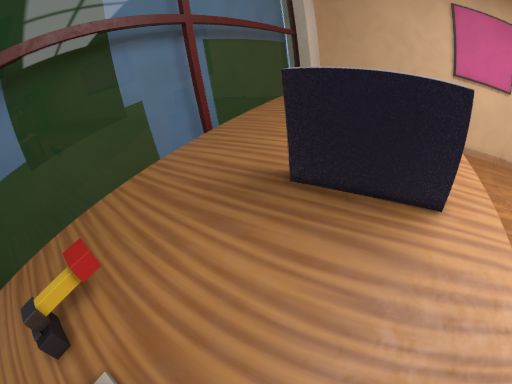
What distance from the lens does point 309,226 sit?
1.484 feet

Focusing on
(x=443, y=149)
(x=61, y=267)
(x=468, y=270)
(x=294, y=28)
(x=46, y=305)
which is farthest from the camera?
(x=294, y=28)

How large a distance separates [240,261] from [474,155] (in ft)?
12.000

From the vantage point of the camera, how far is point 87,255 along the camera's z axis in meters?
0.294

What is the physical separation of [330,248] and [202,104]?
0.985 metres

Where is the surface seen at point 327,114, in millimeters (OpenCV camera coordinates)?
(162, -176, 448)

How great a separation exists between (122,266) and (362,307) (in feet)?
1.626

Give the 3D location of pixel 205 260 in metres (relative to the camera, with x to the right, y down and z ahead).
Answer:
(-0.102, 0.138, 0.410)

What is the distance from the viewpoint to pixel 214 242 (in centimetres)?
45.0

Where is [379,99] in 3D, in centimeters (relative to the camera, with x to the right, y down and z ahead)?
(25.6, -19.2, 36.7)

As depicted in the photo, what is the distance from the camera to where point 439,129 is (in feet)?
1.053

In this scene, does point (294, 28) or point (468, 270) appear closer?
point (468, 270)

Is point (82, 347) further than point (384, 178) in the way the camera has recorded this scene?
No

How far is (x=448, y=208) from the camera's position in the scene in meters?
0.406

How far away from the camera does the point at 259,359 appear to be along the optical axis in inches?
9.44

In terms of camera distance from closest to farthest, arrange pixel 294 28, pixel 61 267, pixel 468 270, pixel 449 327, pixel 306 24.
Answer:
pixel 449 327, pixel 468 270, pixel 61 267, pixel 306 24, pixel 294 28

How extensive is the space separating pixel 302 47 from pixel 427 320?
2360 millimetres

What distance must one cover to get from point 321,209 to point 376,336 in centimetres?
31.3

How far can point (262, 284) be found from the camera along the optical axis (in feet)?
1.149

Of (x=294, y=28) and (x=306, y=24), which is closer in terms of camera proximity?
(x=306, y=24)

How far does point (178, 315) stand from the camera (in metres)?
0.310

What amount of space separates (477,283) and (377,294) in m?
0.236

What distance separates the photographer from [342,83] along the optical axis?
1.279 feet
